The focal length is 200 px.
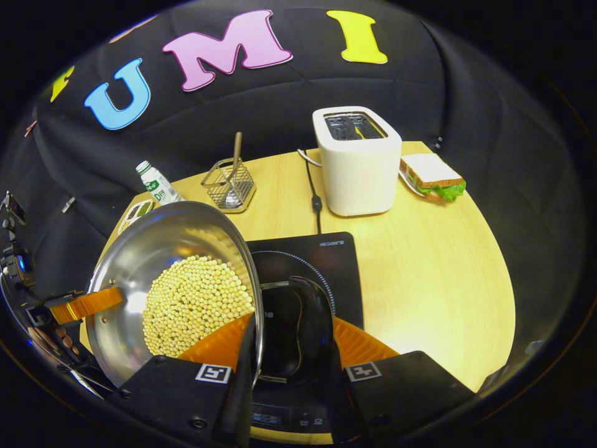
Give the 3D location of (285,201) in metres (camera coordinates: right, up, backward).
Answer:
(-0.029, 0.055, -0.436)

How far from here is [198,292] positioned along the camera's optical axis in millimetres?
188

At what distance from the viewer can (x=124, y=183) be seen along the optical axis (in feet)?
2.13

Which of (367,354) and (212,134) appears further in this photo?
(212,134)

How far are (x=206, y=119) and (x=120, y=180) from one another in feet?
1.77

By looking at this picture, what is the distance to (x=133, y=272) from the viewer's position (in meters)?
0.20

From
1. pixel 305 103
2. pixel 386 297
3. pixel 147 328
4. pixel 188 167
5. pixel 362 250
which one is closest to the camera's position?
pixel 147 328

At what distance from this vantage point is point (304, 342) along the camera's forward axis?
3.64 inches

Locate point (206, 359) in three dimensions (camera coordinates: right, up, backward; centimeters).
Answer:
(-4.3, -7.3, -6.7)

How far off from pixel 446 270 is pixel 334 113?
0.39 meters

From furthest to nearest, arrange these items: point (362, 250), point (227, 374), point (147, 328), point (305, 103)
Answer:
1. point (305, 103)
2. point (362, 250)
3. point (147, 328)
4. point (227, 374)

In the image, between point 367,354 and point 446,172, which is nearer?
point 367,354

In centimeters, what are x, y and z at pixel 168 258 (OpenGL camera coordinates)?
(-16.9, -5.1, -21.9)

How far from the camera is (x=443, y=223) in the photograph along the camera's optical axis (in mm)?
305

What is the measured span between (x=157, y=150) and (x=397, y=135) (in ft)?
2.63

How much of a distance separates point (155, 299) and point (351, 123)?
17.30 inches

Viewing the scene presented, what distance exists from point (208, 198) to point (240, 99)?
1.260 ft

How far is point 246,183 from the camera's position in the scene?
459 mm

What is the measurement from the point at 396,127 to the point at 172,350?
0.92 m

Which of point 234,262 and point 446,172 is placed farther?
point 446,172

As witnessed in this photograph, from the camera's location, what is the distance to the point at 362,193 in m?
0.31

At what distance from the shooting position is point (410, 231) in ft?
1.03

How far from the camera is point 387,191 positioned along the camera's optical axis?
305 mm
